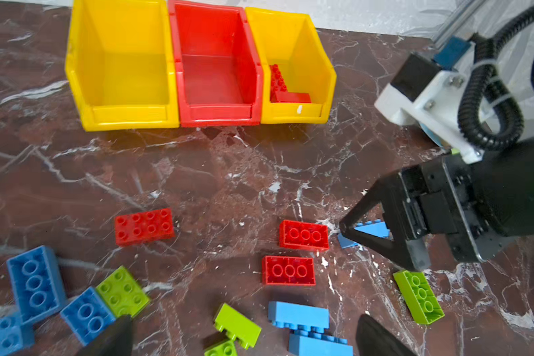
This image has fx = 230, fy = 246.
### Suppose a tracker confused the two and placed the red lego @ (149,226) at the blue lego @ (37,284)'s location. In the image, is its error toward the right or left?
left

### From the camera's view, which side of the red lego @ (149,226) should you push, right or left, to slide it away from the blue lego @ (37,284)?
left

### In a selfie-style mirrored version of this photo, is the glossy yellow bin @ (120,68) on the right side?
yes

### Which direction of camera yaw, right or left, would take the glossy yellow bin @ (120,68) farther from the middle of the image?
right

